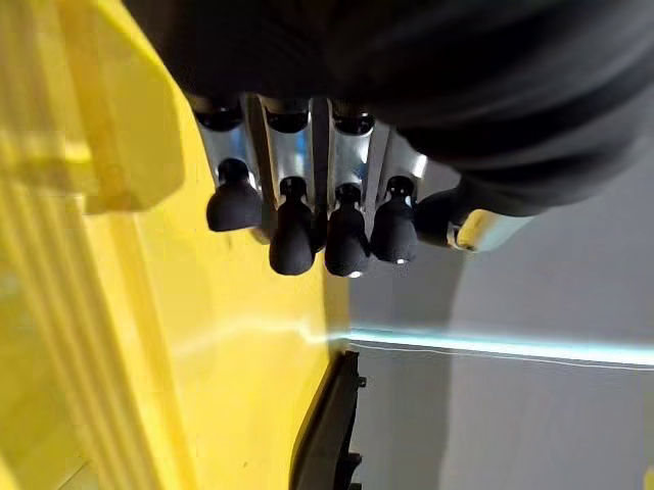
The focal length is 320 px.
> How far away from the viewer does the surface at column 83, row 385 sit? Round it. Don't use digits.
Seventeen centimetres.
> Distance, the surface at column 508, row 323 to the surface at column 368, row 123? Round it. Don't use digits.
Ninety-one centimetres.
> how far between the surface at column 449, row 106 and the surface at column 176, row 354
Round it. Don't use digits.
Twenty centimetres.
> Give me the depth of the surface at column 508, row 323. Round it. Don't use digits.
Eighty-five centimetres.
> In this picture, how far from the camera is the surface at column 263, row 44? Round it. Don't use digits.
Six centimetres.
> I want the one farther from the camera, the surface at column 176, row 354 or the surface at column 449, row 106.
The surface at column 176, row 354.
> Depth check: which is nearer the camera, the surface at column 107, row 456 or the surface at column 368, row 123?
The surface at column 368, row 123.
